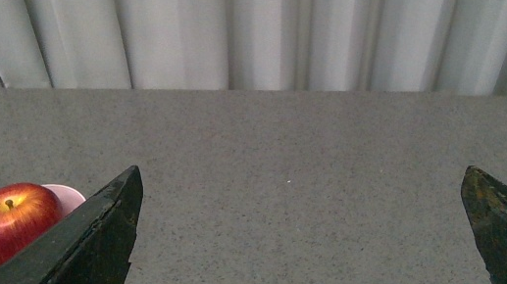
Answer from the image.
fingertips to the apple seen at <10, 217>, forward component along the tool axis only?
roughly 17 cm
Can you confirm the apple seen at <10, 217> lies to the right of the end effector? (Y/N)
N
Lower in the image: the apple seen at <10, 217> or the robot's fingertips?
the apple seen at <10, 217>
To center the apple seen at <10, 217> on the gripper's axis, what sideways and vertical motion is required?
24 cm left, then 21 cm down
